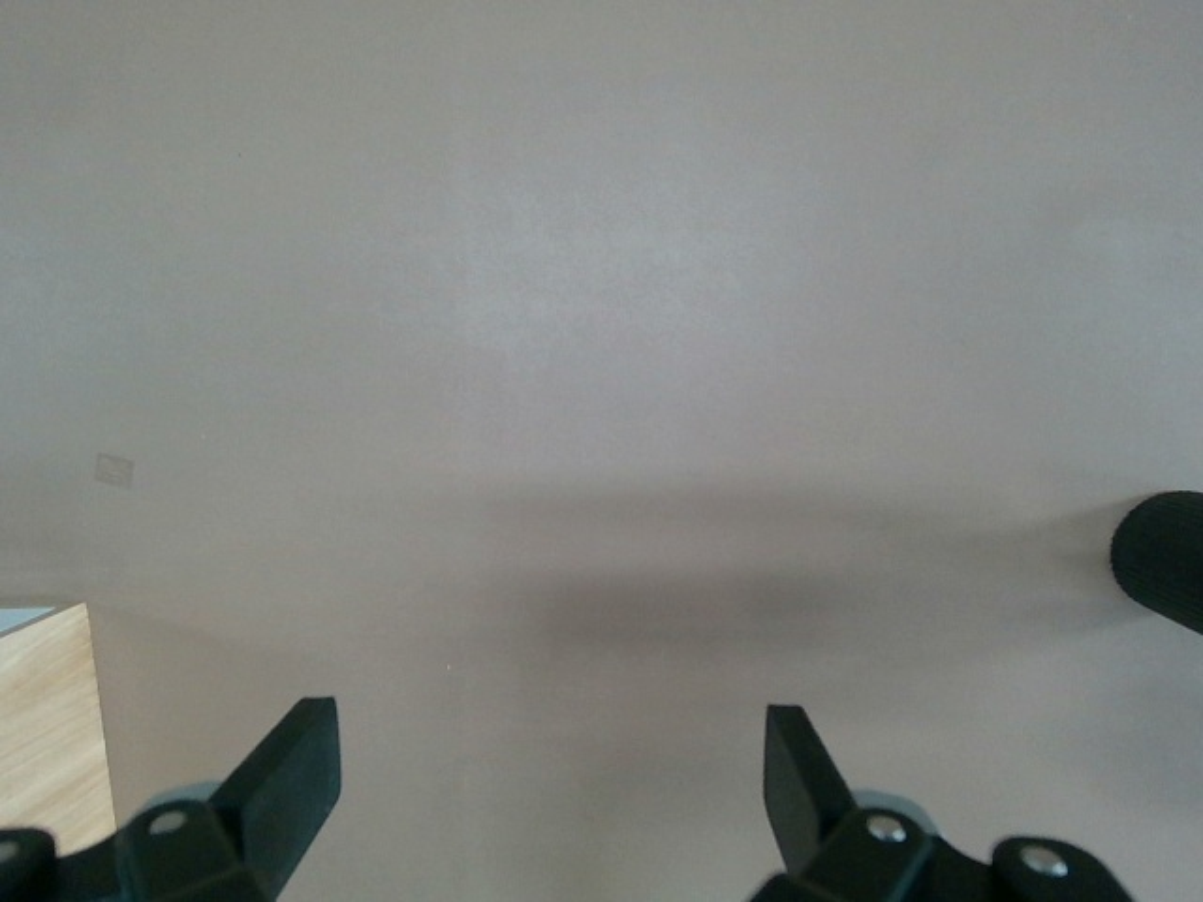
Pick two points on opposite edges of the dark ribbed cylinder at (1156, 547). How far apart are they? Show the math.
Real size ≈ 8.7 cm
Edges: (1156, 495), (1156, 611)
Size in the image = 611 − 495 = 116 px
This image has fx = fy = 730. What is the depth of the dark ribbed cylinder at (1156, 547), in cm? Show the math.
Depth = focal length × real size ÷ size in the image = 730 × 8.7 ÷ 116 = 54.7 cm
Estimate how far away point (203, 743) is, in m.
0.592
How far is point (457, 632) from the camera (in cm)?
57.4
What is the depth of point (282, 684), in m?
0.584
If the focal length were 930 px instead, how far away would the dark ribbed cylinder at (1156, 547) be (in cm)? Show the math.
Depth = focal length × real size ÷ size in the image = 930 × 8.7 ÷ 116 = 69.7 cm
